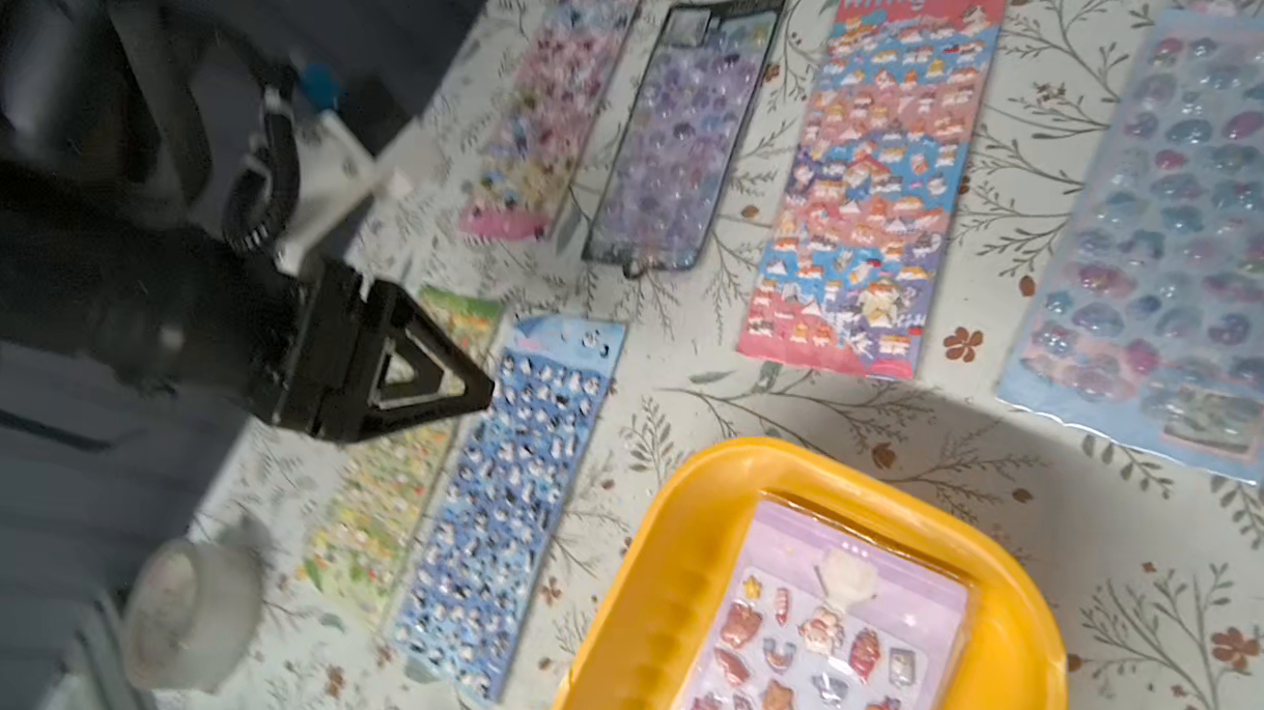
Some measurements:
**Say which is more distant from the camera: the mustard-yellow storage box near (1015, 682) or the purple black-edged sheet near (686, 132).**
The purple black-edged sheet.

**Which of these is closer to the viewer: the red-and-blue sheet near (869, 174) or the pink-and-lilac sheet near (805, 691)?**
The pink-and-lilac sheet.

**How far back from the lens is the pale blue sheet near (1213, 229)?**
28.7 cm.

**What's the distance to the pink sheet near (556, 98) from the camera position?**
53.9 cm.

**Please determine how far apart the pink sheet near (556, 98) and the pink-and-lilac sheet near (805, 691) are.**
42.9 cm.

